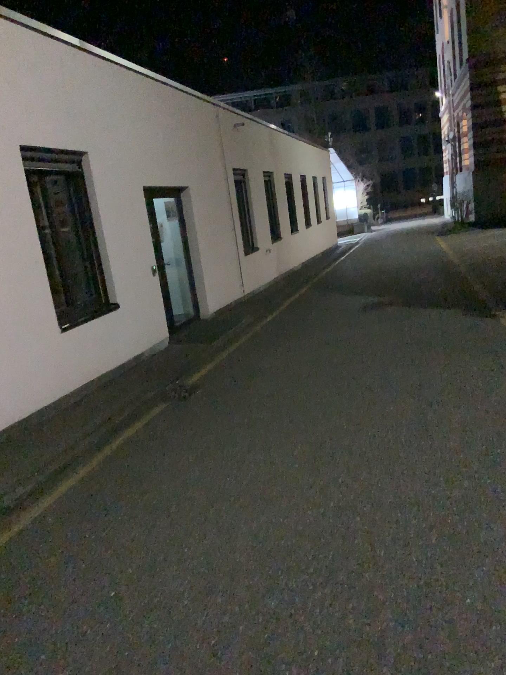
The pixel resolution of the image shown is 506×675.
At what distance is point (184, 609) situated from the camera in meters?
2.31

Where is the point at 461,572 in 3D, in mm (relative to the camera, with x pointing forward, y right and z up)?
(2262, 851, -983)

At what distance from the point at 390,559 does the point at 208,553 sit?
0.85 meters

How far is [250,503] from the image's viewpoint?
310 centimetres

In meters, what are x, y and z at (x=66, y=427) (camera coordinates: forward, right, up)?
(4.89, -1.63, -0.85)

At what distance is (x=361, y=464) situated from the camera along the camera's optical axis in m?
3.36

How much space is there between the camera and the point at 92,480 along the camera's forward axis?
3764mm

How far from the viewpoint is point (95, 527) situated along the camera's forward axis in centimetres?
313

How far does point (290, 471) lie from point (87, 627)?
4.88ft

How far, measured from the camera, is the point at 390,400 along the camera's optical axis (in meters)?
4.38

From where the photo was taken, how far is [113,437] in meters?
4.52

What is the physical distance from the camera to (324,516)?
2.84m

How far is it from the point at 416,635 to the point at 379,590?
0.27 metres

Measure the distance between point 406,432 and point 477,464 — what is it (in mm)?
641

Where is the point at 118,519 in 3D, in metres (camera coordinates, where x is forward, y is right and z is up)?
(3.17, -0.76, -1.08)

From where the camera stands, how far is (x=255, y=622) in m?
2.16
